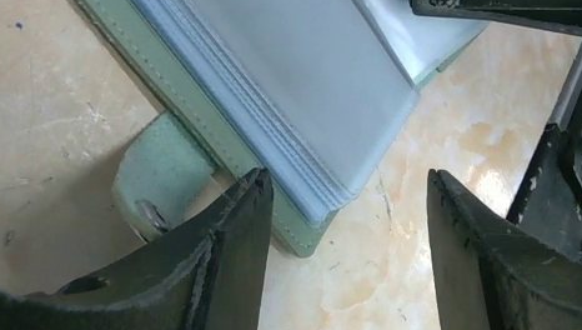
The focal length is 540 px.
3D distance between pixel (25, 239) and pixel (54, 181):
0.014 metres
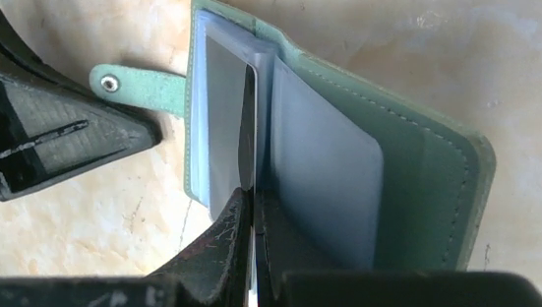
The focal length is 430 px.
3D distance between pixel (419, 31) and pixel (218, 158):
0.085 metres
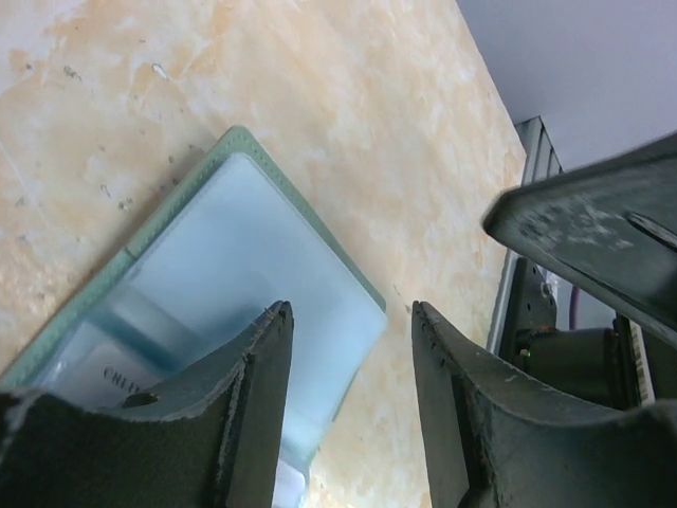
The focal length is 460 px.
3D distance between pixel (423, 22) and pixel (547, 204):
0.264 metres
